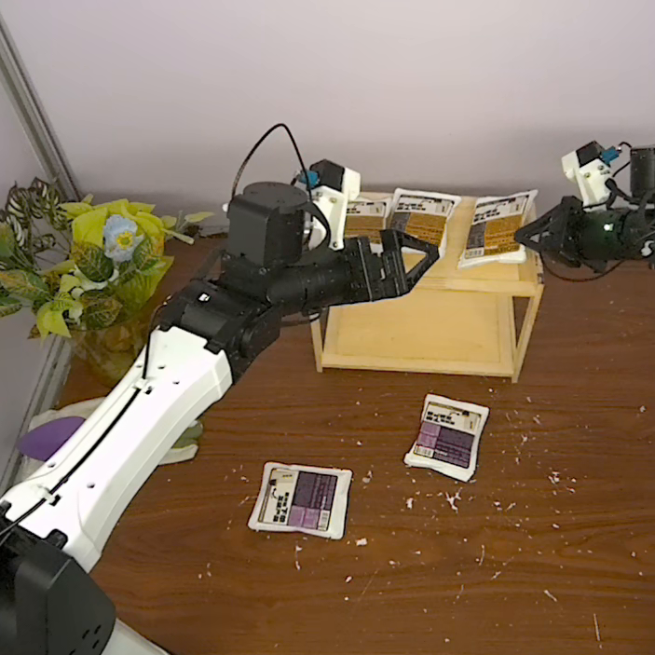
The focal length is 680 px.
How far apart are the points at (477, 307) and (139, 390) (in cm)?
69.8
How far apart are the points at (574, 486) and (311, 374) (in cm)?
41.5
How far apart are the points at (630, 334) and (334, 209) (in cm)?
63.0
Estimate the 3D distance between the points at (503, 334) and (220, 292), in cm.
60.1
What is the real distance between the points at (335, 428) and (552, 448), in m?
0.315
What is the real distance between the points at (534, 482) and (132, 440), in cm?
63.6
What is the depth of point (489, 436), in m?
0.980
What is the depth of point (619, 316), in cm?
112.4
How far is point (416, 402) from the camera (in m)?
1.019
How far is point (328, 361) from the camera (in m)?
1.042
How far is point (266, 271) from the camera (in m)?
0.577
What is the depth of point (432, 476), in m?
0.938
